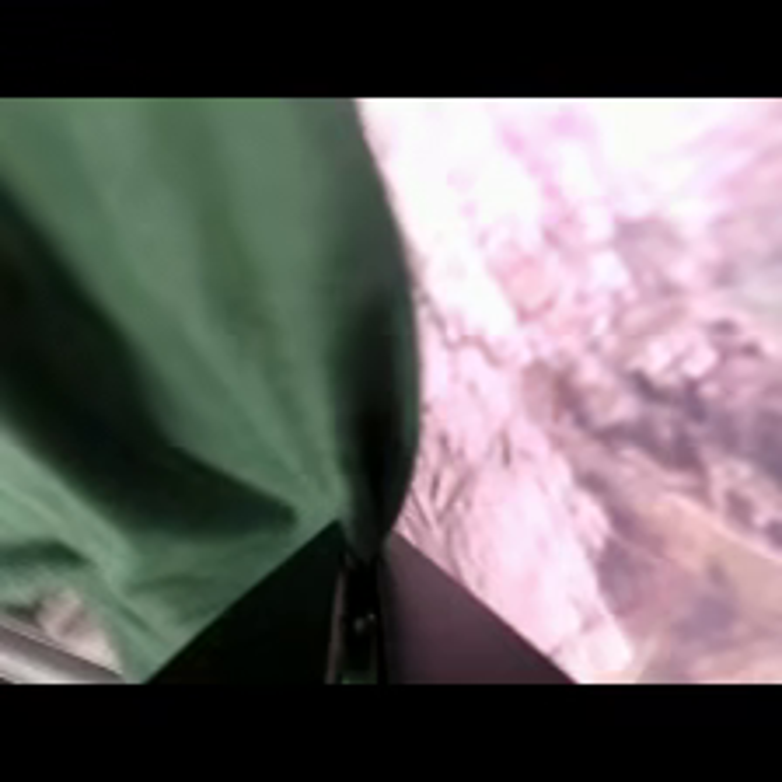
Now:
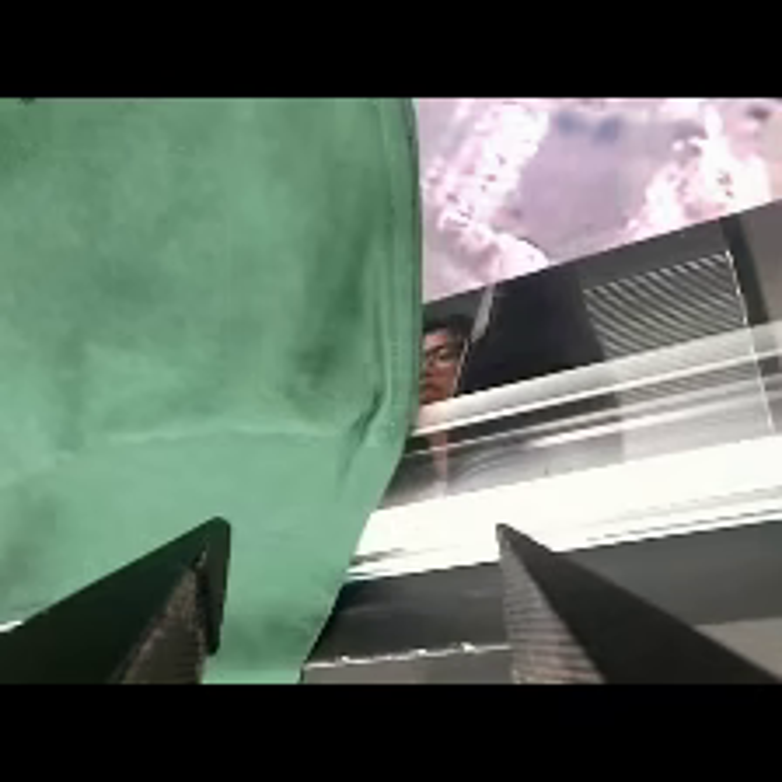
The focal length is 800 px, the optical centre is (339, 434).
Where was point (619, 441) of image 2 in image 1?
out of view
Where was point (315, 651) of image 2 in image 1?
out of view
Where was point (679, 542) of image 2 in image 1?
out of view
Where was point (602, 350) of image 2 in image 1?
out of view
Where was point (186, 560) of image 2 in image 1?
on the gripper
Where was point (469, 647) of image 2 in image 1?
out of view
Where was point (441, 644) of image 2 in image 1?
out of view
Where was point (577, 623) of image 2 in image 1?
on the gripper
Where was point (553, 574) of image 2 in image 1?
on the gripper
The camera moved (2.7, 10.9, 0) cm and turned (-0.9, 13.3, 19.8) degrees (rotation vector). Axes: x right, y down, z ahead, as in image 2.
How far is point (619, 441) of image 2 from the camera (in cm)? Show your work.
Same point in image 1: out of view, so can't triangulate
Estimated depth ≈ 27.0 cm
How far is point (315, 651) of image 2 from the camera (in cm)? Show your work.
Same point in image 1: out of view, so can't triangulate
Estimated depth ≈ 33.5 cm
